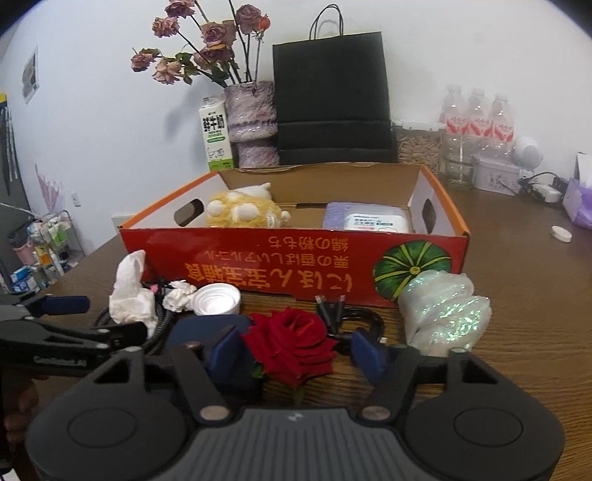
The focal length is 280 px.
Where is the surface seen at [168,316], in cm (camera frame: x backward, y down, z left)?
(-21.5, 4.2, 11.0)

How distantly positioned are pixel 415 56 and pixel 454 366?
2.264 ft

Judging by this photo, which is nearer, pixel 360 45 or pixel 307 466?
pixel 307 466

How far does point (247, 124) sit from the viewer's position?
22.73 inches

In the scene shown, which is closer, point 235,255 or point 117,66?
point 235,255

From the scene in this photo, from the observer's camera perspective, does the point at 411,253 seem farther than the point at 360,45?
No

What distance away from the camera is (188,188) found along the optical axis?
36.1cm

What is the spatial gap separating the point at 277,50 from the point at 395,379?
660mm

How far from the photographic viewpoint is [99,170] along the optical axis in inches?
39.38

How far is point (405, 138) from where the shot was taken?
0.496 m

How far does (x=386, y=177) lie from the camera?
0.368 metres

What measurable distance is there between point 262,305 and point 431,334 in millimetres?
144

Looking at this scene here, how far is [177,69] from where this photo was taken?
1.534 feet

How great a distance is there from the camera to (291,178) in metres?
0.408

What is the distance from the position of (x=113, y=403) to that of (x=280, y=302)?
7.50 inches

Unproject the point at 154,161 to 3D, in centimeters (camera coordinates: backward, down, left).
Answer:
(-87.5, -39.7, 53.2)

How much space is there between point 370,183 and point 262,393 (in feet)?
1.058

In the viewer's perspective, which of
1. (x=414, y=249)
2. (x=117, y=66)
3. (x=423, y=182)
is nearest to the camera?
(x=414, y=249)

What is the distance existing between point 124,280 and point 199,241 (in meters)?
0.084

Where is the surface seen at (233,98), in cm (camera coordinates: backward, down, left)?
(-55.0, -39.8, 14.9)

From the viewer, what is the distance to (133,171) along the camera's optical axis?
938 millimetres

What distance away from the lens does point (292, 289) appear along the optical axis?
0.231 meters

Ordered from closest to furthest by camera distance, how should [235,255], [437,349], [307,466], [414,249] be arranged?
[307,466]
[437,349]
[414,249]
[235,255]
